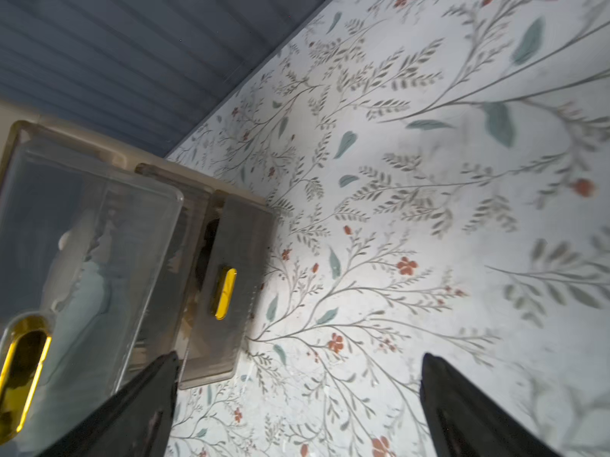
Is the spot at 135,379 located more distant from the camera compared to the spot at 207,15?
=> No.
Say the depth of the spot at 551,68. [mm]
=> Roughly 165 mm.
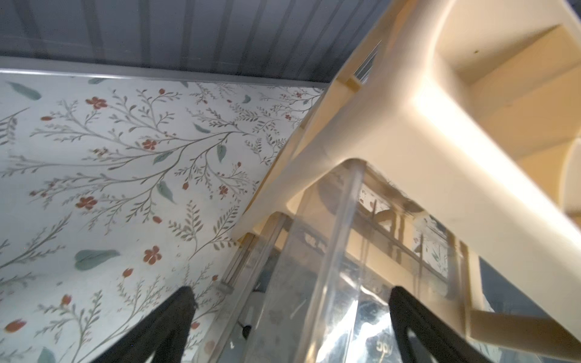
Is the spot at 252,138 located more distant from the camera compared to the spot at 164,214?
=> Yes.
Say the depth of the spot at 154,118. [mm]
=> Roughly 281 mm.
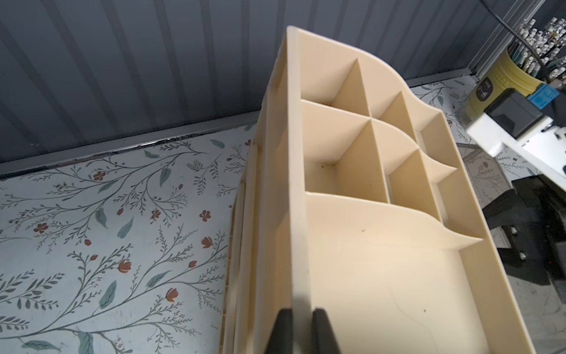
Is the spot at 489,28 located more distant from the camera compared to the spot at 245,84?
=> Yes.
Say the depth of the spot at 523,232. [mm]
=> Roughly 207 mm.
